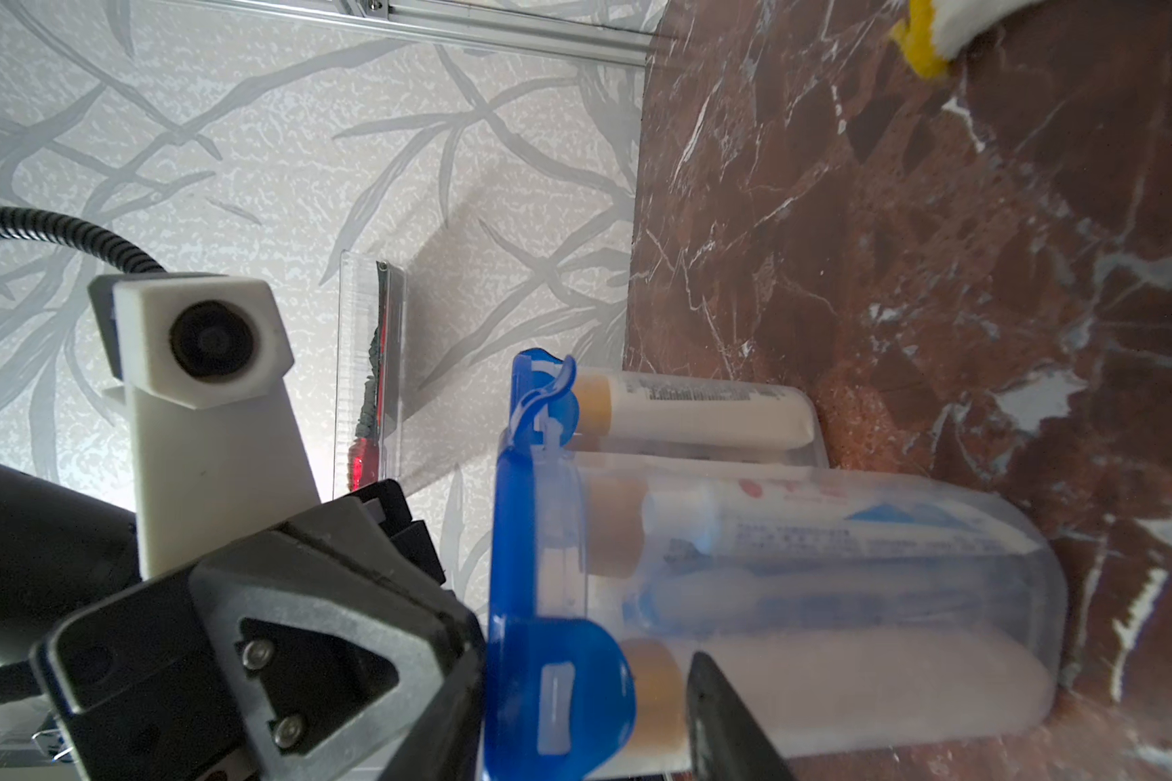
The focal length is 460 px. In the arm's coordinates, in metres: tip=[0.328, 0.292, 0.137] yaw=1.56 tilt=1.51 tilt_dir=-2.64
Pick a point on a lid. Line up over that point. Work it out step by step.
Lid: at (560, 690)
Going straight down, the gripper lands at: (747, 674)
Gap right in the image ≈ 0.008 m (as if seen from straight overhead; perspective puts the point's pixel left of the landing spot)
Gap up in the image ≈ -0.004 m
Image right, in the arm's axes = (cos(yaw), sin(yaw)) = (cos(1.56), sin(1.56)) = (0.011, 1.000)
Image up, in the arm's axes = (-sin(yaw), cos(yaw)) = (-1.000, 0.011)
Move = gap right · image right + gap up · image up = 0.008 · (0.011, 1.000) + (-0.004) · (-1.000, 0.011) = (0.004, 0.008) m
Target = tip + move = (0.328, 0.292) + (0.004, 0.008) = (0.332, 0.300) m
Distance to move = √(0.004² + 0.008²) = 0.009 m
Lined up to begin with (within 0.02 m)? 0.009 < 0.02, so yes
